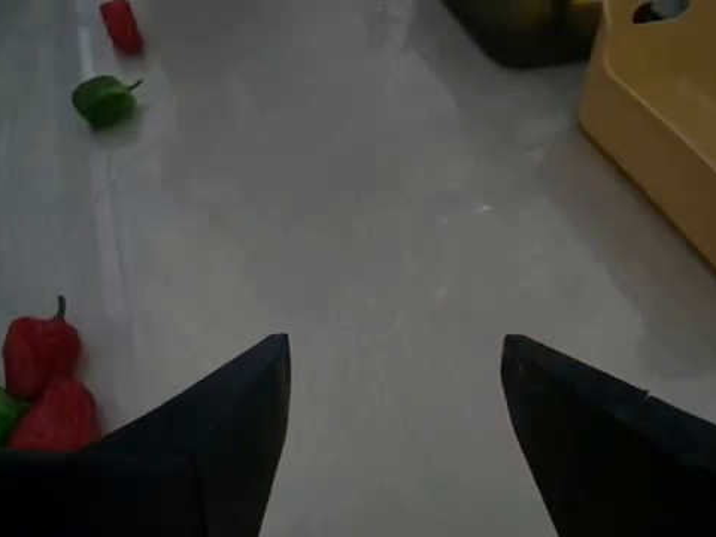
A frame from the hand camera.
**Question:** Is a small leftward camera yaw a good way to centre the small red pepper seen at (42,342)?
**Answer:** yes

**Question:** If the photo were a map with north at the top, would the small red pepper seen at (42,342) be south of the small green pepper seen at (105,103)?
**Answer:** yes

**Question:** In a left-to-right scan of the image, is the small green pepper seen at (105,103) met after or before the midpoint?
**Answer:** before

